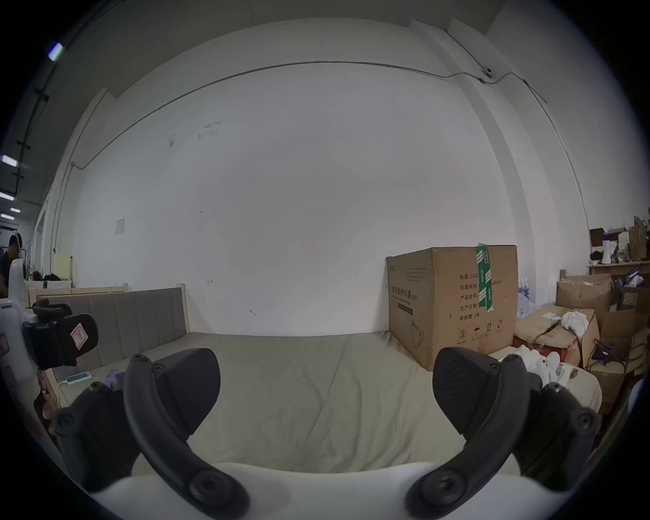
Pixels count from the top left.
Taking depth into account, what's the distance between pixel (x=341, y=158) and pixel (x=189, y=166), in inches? approx. 52.9in
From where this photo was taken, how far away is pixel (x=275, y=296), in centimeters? approx. 124.8cm
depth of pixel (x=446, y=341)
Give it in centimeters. approx. 61.6cm
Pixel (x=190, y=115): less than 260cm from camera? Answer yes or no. yes
